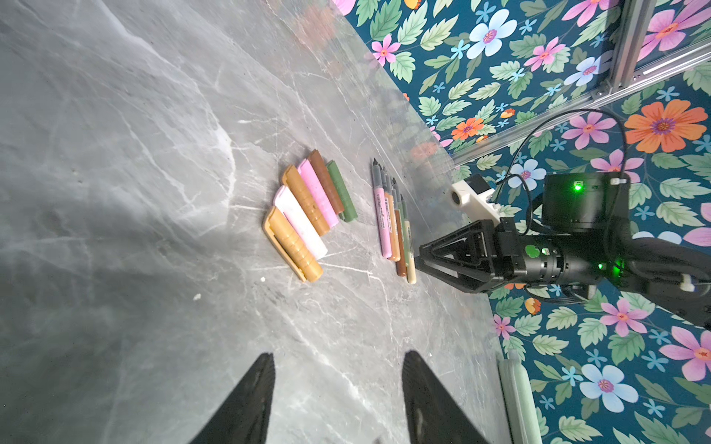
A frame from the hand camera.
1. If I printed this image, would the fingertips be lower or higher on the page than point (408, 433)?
higher
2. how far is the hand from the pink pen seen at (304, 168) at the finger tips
15.0 cm
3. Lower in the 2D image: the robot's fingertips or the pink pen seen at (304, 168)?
the robot's fingertips
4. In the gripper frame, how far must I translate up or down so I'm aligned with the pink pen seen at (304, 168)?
up: 3.4 cm
